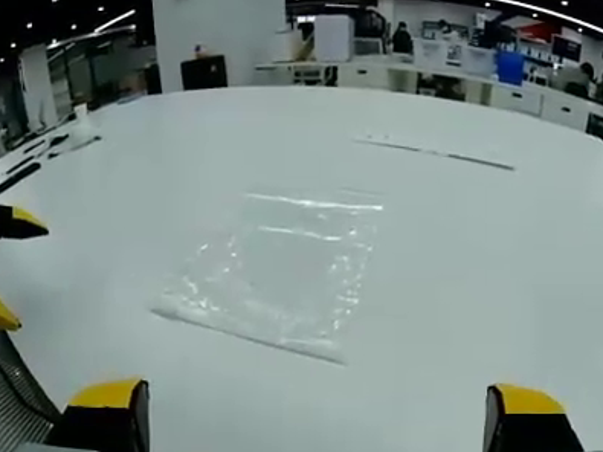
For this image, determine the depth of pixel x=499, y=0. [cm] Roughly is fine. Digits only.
394
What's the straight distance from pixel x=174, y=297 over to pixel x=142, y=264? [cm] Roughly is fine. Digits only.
7
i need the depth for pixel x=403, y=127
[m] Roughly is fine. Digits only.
0.65
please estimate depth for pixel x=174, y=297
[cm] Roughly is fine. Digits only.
26
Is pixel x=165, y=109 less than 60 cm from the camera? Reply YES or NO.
NO
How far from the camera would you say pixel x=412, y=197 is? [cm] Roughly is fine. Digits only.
39
